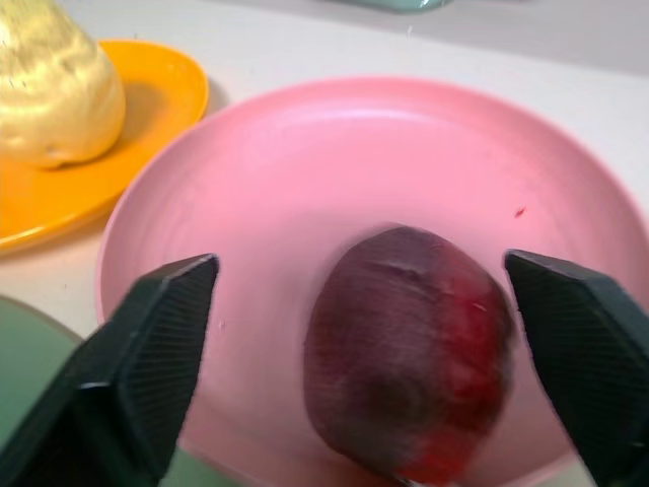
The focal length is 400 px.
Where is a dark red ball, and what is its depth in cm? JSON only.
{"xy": [412, 349], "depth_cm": 8.7}
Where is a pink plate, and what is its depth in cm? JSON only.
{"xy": [254, 163], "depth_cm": 19.8}
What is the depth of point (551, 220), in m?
0.160
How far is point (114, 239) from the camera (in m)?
0.145
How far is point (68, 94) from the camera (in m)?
0.175
